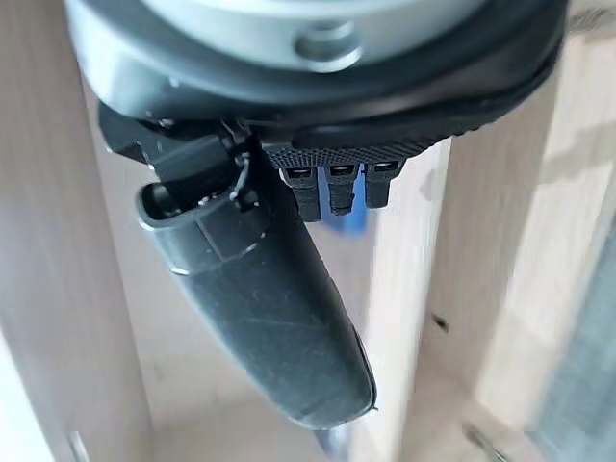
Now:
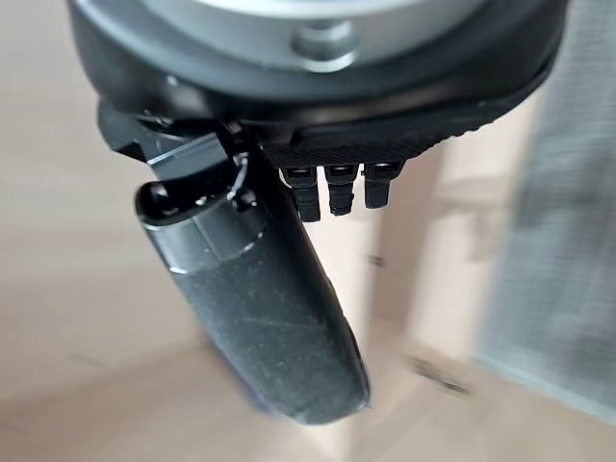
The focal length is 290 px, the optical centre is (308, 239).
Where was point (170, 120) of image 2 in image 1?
on the gripper
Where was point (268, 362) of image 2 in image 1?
on the gripper
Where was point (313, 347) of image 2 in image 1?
on the gripper
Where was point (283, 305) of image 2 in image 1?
on the gripper
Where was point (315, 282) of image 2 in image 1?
on the gripper
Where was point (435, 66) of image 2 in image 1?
on the gripper
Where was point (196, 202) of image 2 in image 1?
on the gripper
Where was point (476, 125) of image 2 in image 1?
on the gripper
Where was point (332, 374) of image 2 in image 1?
on the gripper
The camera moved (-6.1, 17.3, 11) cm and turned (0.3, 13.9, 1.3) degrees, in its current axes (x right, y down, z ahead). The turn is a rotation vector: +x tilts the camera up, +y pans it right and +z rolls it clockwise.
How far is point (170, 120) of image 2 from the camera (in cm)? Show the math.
Same point in image 1: it moves with the camera, so can't triangulate
Depth ≈ 5.3 cm
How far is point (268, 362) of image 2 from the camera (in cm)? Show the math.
Same point in image 1: it moves with the camera, so can't triangulate
Depth ≈ 7.5 cm
